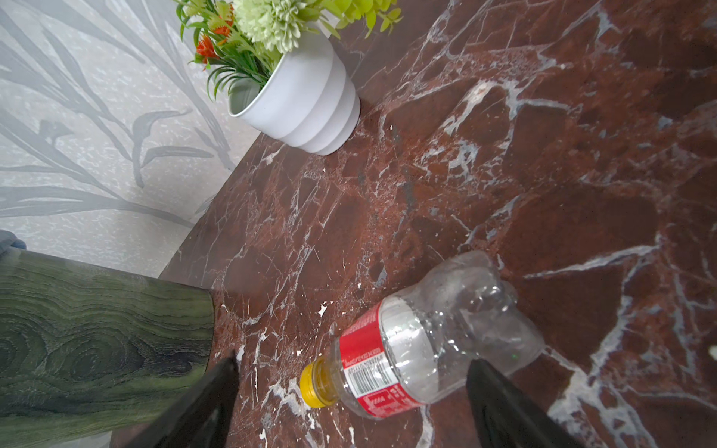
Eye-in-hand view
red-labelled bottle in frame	Y
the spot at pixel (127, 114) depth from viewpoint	45.2 cm
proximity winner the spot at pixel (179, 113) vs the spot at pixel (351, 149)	the spot at pixel (351, 149)
